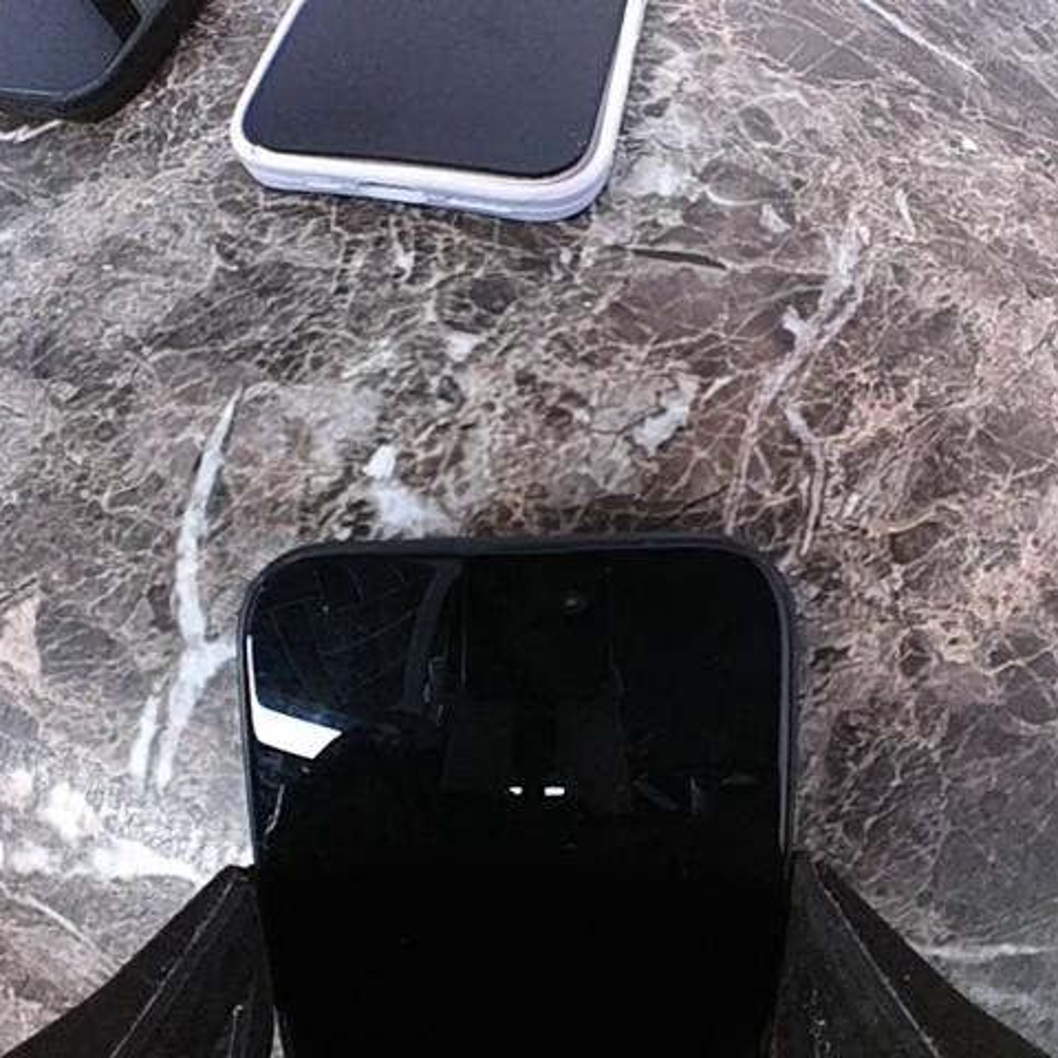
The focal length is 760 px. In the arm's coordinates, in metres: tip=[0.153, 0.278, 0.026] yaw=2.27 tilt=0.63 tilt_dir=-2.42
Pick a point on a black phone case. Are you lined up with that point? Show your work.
Black phone case: pixel (157, 34)
Going straight down, the gripper lands at: (525, 899)
Offset right in the image ~ -0.087 m
Offset up in the image ~ 0.176 m
Image right, in the arm's axes = (cos(yaw), sin(yaw)) = (cos(2.27), sin(2.27)) = (-0.644, 0.765)
Image up, in the arm's axes = (-sin(yaw), cos(yaw)) = (-0.765, -0.644)
Move = offset right * image right + offset up * image up = -0.087 * (-0.644, 0.765) + 0.176 * (-0.765, -0.644) = (-0.079, -0.180) m
Goal = tip + move = (0.153, 0.278) + (-0.079, -0.180) = (0.074, 0.098) m
Distance to move = sqrt((-0.079)**2 + (-0.180)**2) = 0.197 m
Lined up (within 0.02 m)? 0.197 >= 0.02, so no
